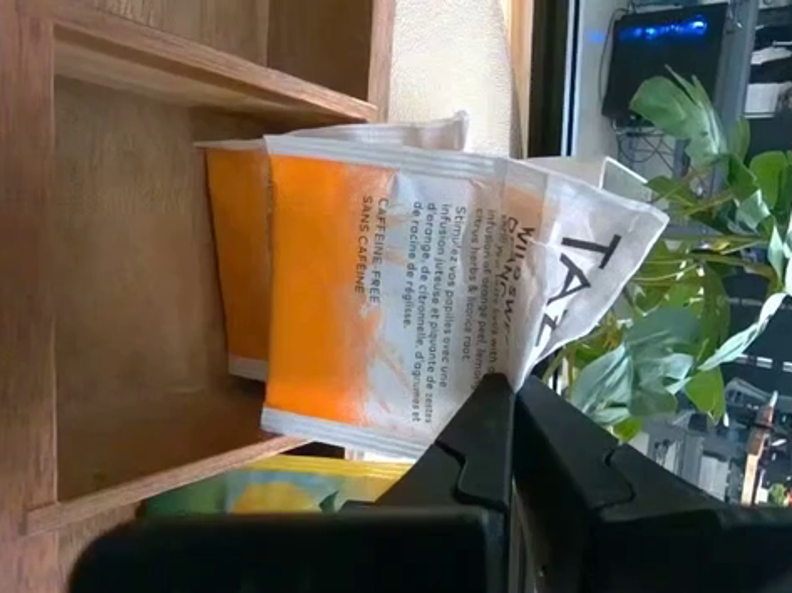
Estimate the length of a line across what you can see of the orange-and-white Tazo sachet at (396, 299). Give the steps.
Physical span ≈ 6.6 cm
Endpoints: (273, 288), (598, 318)
Span in the image = √((598 - 273)² + (318 - 288)²) = 326 px
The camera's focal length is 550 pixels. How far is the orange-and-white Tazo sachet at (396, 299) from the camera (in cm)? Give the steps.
Distance from the camera = focal length × physical span / span in the image = 550 × 6.6 / 326 = 11.1 cm
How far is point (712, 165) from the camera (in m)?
0.19
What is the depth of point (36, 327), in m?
0.08
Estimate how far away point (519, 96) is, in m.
0.28
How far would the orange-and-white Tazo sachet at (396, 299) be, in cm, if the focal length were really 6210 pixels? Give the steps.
Distance from the camera = focal length × physical span / span in the image = 6210 × 6.6 / 326 = 125.7 cm
